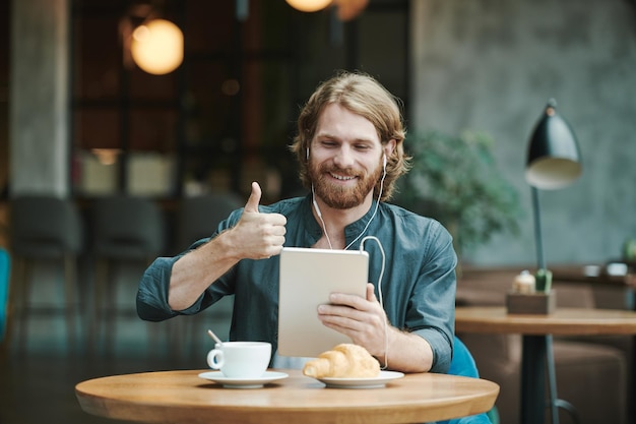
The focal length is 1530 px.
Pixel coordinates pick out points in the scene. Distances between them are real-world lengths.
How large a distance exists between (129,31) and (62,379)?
5261 millimetres

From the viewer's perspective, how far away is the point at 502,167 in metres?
12.6

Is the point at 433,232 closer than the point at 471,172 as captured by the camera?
Yes

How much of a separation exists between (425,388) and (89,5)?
38.2 feet

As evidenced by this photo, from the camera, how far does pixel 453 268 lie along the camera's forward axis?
3293 millimetres

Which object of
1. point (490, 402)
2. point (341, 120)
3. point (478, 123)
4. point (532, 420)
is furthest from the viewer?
point (478, 123)

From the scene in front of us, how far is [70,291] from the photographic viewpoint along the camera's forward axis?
12.3 m

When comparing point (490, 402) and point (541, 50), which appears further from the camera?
point (541, 50)

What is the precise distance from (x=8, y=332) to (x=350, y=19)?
3946 mm

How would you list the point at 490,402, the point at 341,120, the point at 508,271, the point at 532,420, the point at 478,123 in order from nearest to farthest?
1. the point at 490,402
2. the point at 341,120
3. the point at 532,420
4. the point at 508,271
5. the point at 478,123

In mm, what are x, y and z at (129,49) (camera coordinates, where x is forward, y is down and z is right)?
(13806, -1465, -1699)

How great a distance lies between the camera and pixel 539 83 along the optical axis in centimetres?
1261

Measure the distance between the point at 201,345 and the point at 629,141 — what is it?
12.8 feet

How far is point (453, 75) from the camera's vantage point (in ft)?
41.6

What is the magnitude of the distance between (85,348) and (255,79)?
3.34 m

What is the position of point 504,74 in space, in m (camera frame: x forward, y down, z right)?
(12.62, -1.13, 1.54)

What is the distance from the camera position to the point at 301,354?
276 centimetres

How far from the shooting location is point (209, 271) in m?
3.07

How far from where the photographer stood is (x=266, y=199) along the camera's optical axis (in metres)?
12.4

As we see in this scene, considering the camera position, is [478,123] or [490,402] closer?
[490,402]

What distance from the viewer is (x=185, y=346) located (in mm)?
11704

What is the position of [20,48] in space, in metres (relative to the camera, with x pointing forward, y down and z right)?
(13.28, -1.42, -2.58)

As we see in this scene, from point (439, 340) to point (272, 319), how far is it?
1.31ft
